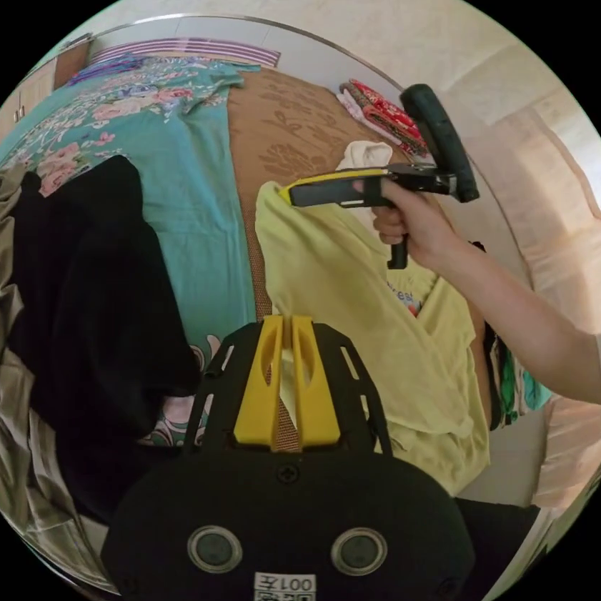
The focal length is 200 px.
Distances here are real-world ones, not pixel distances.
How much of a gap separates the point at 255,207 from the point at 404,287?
276 millimetres

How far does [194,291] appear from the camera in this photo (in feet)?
0.58

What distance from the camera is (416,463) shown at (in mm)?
209

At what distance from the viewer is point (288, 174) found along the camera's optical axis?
315 mm

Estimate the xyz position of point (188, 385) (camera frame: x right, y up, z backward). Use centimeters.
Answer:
(-8.6, -6.3, -13.0)

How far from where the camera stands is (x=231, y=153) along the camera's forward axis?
271 mm

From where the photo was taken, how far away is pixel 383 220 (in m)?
0.19

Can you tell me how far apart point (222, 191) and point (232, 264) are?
113mm

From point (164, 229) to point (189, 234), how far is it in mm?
30

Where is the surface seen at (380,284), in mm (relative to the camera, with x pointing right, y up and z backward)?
(110, 24, -268)

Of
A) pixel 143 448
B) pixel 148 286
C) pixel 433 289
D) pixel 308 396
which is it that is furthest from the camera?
pixel 433 289

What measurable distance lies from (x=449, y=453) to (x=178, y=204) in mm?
572

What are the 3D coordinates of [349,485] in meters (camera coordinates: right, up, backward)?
(0.014, -0.049, -0.039)

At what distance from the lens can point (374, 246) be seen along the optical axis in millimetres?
324

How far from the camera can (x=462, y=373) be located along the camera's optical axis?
0.35 m

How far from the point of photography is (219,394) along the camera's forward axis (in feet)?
0.23

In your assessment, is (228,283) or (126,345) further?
(228,283)

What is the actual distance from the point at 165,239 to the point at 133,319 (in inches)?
3.77

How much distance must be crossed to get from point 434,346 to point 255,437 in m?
0.32

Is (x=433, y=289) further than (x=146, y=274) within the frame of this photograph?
Yes

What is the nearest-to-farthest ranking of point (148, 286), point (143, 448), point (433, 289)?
point (143, 448)
point (148, 286)
point (433, 289)

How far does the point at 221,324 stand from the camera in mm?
178

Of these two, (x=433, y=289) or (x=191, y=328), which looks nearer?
(x=191, y=328)
